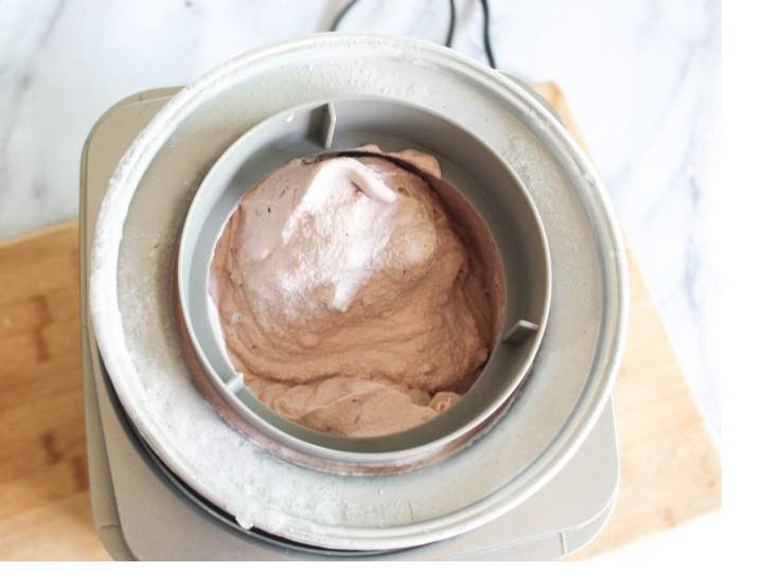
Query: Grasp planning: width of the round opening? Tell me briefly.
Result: Close to 13.0 centimeters.
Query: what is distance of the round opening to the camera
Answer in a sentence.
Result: The camera is 33.7 centimeters from the round opening.
